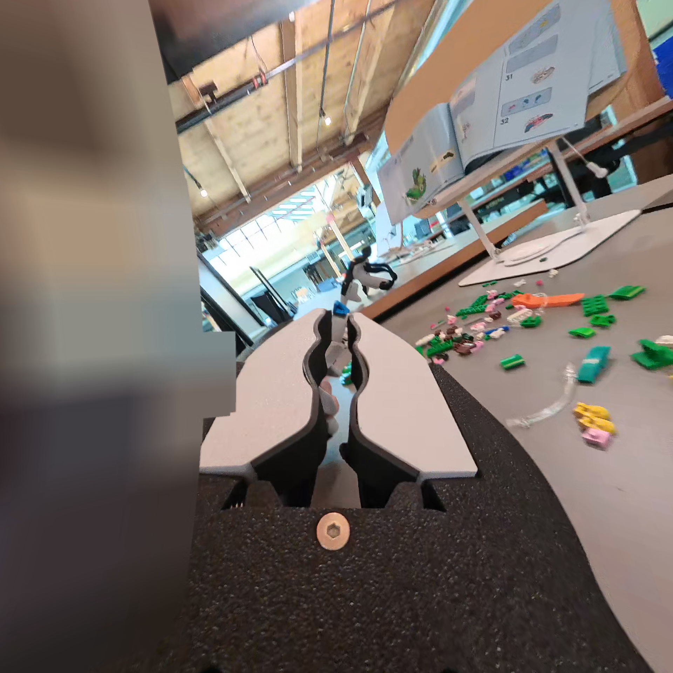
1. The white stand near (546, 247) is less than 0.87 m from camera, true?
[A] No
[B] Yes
B
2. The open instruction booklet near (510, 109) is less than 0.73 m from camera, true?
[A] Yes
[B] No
A
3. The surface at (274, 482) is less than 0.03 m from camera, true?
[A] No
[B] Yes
A
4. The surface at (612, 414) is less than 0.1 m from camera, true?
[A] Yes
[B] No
B
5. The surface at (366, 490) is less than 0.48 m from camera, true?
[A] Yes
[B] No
A
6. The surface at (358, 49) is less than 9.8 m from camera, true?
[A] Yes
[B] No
A
